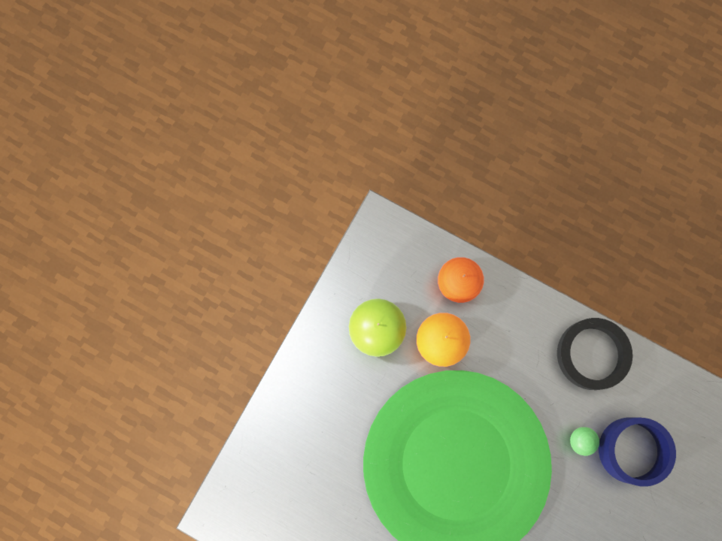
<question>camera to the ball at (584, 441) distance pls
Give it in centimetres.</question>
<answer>114</answer>
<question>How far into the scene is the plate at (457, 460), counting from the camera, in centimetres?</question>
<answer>117</answer>
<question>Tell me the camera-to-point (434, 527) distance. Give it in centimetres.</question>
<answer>115</answer>
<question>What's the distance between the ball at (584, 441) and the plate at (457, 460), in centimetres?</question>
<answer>18</answer>
